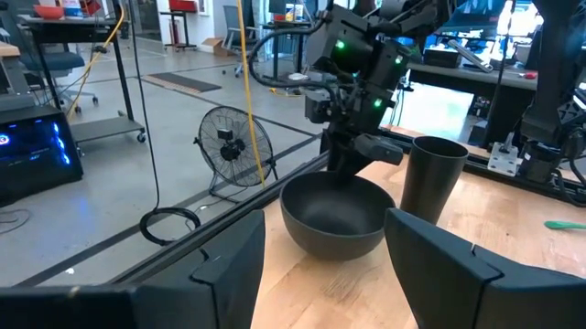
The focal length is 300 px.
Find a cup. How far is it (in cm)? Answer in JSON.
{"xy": [424, 173], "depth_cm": 42.1}
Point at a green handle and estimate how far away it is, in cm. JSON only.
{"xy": [556, 225], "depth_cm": 48.8}
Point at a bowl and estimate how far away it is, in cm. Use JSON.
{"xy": [332, 210], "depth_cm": 44.6}
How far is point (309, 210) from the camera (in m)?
0.440
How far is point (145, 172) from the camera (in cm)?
227.6
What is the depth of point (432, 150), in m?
0.455
